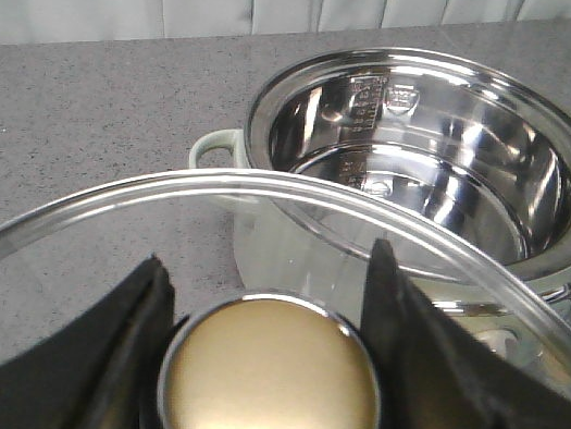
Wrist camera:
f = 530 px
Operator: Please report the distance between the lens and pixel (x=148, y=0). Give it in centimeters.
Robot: 64.6 cm
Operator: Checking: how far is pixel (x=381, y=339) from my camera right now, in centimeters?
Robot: 11.1 cm
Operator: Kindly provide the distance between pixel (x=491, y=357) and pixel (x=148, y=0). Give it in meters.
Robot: 0.661 m
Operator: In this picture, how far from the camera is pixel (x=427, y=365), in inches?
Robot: 3.5 in
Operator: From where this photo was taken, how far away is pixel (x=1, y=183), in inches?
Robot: 18.9 in
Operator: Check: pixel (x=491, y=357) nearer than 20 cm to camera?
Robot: yes
